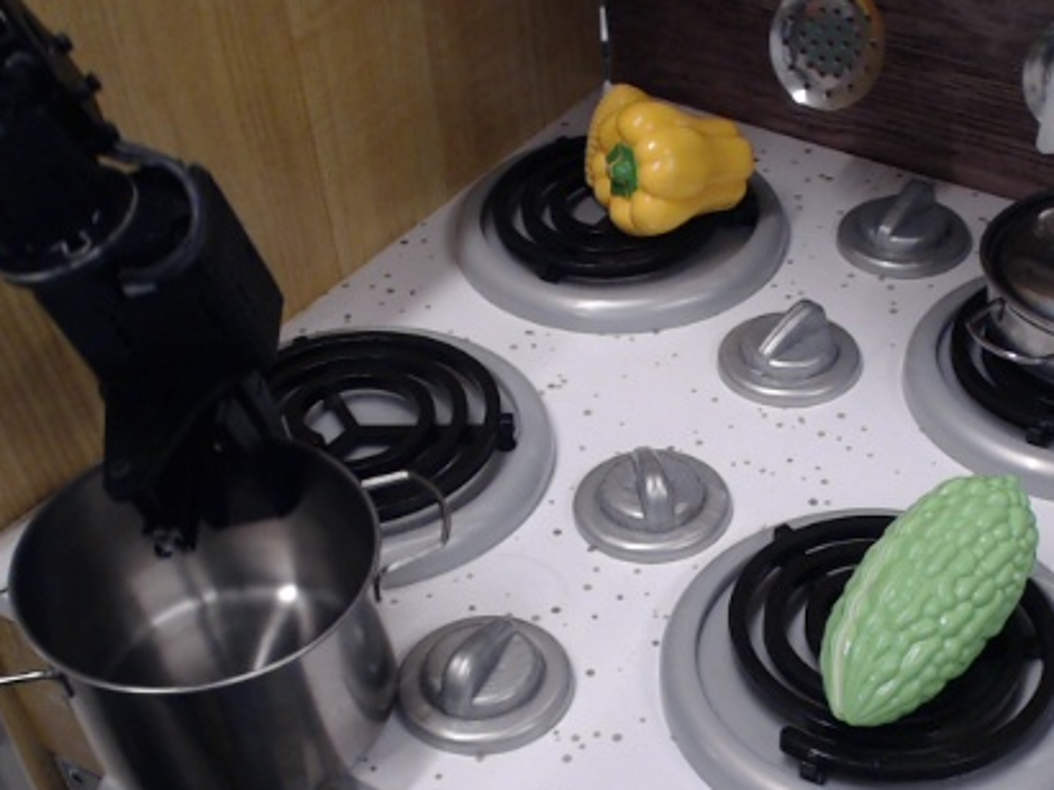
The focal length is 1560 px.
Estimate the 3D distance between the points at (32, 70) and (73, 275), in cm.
4.6
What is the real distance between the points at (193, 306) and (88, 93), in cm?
5.3
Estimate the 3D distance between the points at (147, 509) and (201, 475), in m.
0.026
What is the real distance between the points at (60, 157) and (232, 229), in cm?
4.6
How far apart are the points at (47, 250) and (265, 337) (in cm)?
5.5
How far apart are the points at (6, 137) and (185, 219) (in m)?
0.042
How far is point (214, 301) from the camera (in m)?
0.387
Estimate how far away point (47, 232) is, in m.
0.370
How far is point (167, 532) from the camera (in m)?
0.404
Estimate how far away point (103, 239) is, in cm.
37.1
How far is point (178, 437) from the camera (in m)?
0.397
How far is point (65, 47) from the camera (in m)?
0.368
